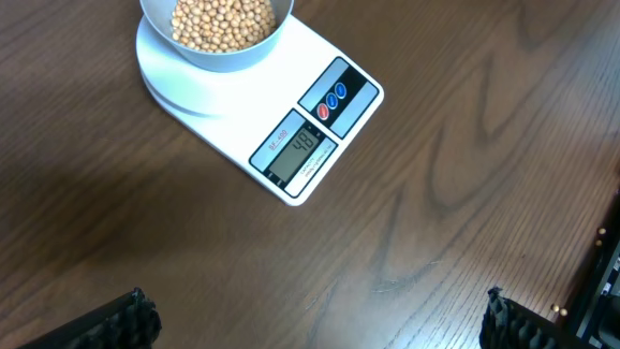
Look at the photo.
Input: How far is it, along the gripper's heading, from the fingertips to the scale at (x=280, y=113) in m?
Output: 0.252 m
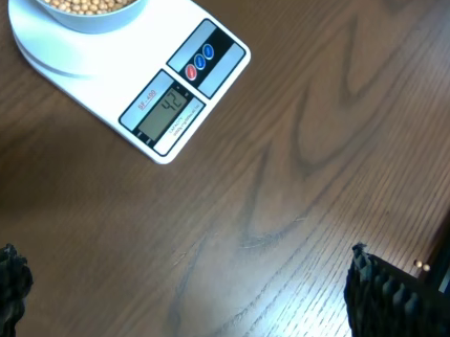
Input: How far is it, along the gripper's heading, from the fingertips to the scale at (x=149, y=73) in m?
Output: 0.251 m
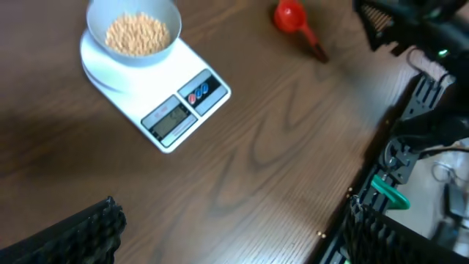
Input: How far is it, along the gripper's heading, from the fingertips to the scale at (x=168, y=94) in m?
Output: 0.286 m
